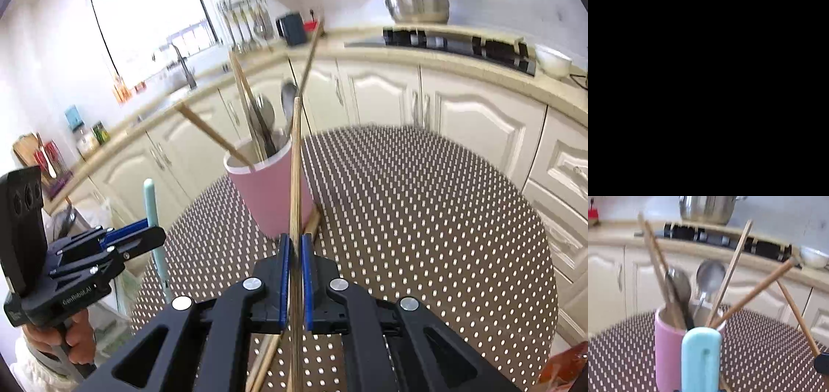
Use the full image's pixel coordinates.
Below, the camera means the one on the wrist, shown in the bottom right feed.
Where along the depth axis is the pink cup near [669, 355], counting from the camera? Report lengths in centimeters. around 22.2 cm
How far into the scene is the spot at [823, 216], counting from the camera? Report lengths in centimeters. around 106.6 cm
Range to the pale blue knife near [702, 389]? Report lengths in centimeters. around 10.3 cm
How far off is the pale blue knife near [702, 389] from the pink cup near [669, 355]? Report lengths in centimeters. around 12.7 cm
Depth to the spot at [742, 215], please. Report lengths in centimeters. around 122.5 cm
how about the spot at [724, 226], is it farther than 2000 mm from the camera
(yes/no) no
